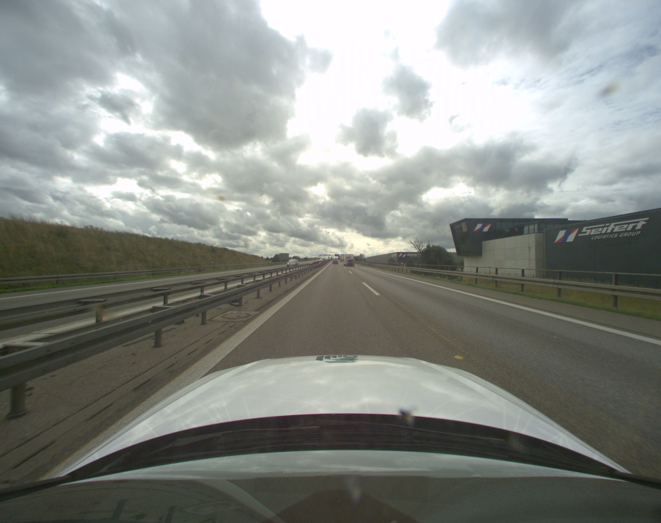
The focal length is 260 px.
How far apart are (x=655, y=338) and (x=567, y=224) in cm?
8591

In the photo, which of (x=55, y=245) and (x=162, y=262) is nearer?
(x=55, y=245)

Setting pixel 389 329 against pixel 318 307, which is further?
pixel 318 307

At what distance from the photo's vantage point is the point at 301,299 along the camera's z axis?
32.3ft

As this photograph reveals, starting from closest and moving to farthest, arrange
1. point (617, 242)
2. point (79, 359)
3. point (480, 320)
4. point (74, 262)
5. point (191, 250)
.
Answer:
point (79, 359) < point (480, 320) < point (74, 262) < point (191, 250) < point (617, 242)

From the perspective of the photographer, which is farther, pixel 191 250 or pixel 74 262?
pixel 191 250

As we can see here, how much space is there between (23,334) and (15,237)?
89.3 feet

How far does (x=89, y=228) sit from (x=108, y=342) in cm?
4037

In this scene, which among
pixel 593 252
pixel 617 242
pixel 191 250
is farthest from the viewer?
pixel 593 252

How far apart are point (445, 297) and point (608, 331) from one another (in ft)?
16.5

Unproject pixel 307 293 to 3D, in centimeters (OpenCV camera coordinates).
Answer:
(-105, 143, 1177)

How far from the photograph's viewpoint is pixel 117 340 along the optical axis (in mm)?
3352

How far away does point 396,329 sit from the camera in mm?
5629

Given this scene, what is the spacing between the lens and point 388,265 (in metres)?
42.6

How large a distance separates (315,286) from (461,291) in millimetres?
7605

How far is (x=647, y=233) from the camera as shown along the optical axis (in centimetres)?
4940

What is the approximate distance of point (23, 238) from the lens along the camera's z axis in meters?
22.9

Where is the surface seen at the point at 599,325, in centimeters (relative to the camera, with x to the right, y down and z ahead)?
(599, 140, 562)

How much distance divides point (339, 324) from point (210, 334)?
2.76 m

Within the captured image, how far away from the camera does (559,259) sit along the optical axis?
69731 millimetres

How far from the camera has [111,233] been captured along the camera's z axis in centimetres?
3478

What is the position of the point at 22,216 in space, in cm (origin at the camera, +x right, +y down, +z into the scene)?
(-3162, -456, 2660)

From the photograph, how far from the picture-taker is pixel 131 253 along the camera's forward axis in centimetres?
3344
